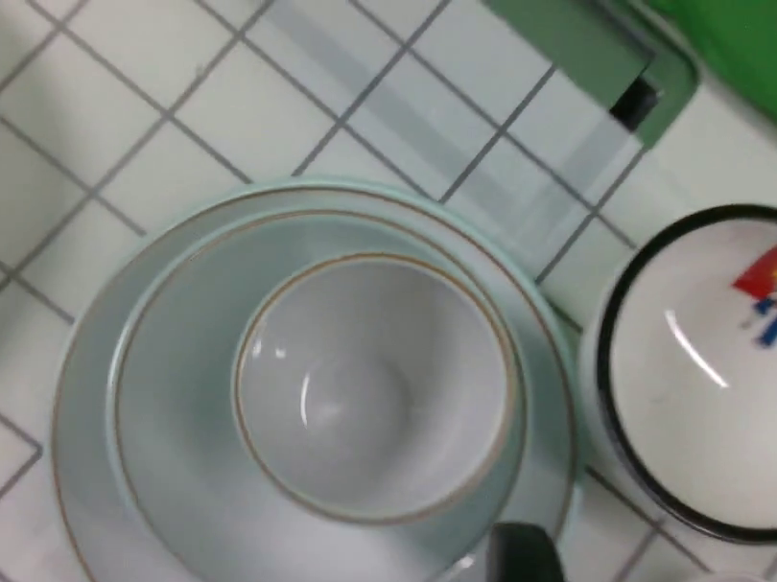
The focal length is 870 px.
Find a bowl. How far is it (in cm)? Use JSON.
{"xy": [374, 386], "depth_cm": 30.2}
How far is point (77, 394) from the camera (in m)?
0.288
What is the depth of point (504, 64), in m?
0.330
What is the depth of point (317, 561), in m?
0.270
